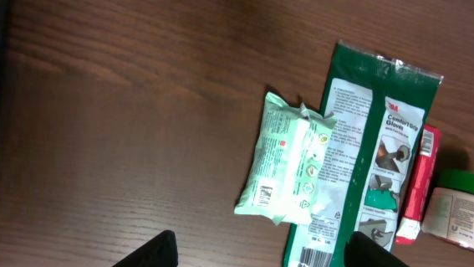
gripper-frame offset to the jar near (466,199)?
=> 23.3 centimetres right, 11.0 centimetres down, 17.8 centimetres forward
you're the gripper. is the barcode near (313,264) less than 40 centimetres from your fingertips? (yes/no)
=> yes
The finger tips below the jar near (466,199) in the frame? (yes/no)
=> yes
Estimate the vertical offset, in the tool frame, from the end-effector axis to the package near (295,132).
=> 3.3 centimetres down
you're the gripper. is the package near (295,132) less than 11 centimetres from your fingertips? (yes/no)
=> no
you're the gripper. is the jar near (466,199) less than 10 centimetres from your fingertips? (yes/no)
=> no
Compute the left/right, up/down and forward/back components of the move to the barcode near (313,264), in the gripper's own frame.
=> 6.1 centimetres right, 17.8 centimetres down, 14.8 centimetres forward
